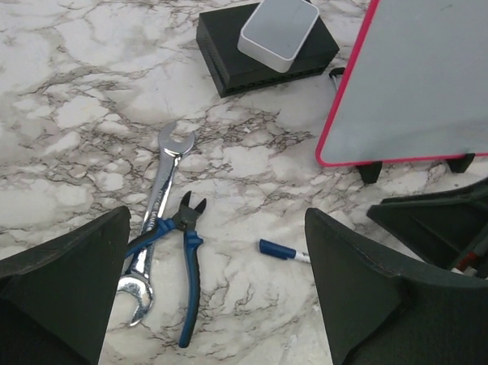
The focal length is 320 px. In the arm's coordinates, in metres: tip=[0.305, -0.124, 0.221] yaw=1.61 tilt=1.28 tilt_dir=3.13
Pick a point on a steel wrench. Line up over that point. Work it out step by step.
Steel wrench: pixel (160, 187)
Going straight down, the gripper lands at: (192, 264)
Offset right in the image ≈ -0.039 m
Offset up in the image ≈ 0.084 m
Image right, in the arm's axes = (cos(yaw), sin(yaw)) = (cos(1.61), sin(1.61)) = (-0.039, 0.999)
Image up, in the arm's axes = (-sin(yaw), cos(yaw)) = (-0.999, -0.039)
Move = offset right × image right + offset up × image up = -0.039 × (-0.039, 0.999) + 0.084 × (-0.999, -0.039) = (-0.082, -0.042) m
Goal = tip + move = (0.305, -0.124) + (-0.082, -0.042) = (0.223, -0.166) m
Distance to move = √((-0.082)² + (-0.042)²) = 0.092 m
Lined up before the move (within 0.02 m)? 0.092 ≥ 0.02, so no
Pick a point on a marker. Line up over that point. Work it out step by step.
Marker: pixel (281, 251)
Going straight down, the gripper lands at: (192, 264)
Offset right in the image ≈ 0.098 m
Offset up in the image ≈ 0.016 m
Image right, in the arm's axes = (cos(yaw), sin(yaw)) = (cos(1.61), sin(1.61)) = (-0.039, 0.999)
Image up, in the arm's axes = (-sin(yaw), cos(yaw)) = (-0.999, -0.039)
Move = offset right × image right + offset up × image up = 0.098 × (-0.039, 0.999) + 0.016 × (-0.999, -0.039) = (-0.020, 0.097) m
Goal = tip + move = (0.305, -0.124) + (-0.020, 0.097) = (0.285, -0.027) m
Distance to move = √((-0.020)² + 0.097²) = 0.099 m
Lined up before the move (within 0.02 m)? 0.099 ≥ 0.02, so no
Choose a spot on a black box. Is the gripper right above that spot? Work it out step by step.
Black box: pixel (229, 49)
Going straight down, the gripper lands at: (192, 264)
Offset right in the image ≈ 0.030 m
Offset up in the image ≈ 0.245 m
Image right, in the arm's axes = (cos(yaw), sin(yaw)) = (cos(1.61), sin(1.61)) = (-0.039, 0.999)
Image up, in the arm's axes = (-sin(yaw), cos(yaw)) = (-0.999, -0.039)
Move = offset right × image right + offset up × image up = 0.030 × (-0.039, 0.999) + 0.245 × (-0.999, -0.039) = (-0.246, 0.020) m
Goal = tip + move = (0.305, -0.124) + (-0.246, 0.020) = (0.059, -0.104) m
Distance to move = √((-0.246)² + 0.020²) = 0.247 m
Lined up (within 0.02 m)? 0.247 ≥ 0.02, so no
